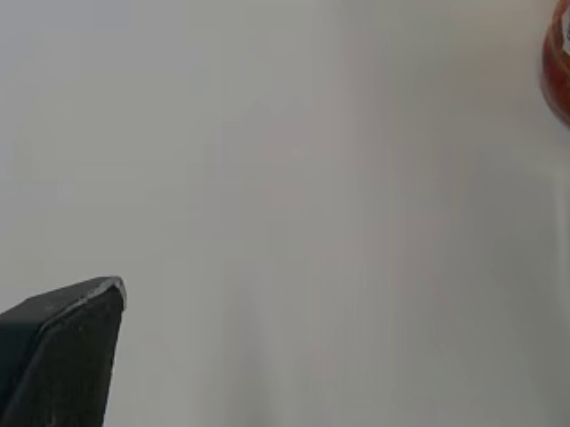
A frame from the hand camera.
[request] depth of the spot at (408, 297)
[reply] 196 mm
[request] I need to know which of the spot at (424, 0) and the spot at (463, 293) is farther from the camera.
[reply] the spot at (424, 0)
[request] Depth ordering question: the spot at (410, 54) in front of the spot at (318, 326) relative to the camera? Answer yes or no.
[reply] no
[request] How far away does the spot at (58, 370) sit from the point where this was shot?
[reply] 75 mm
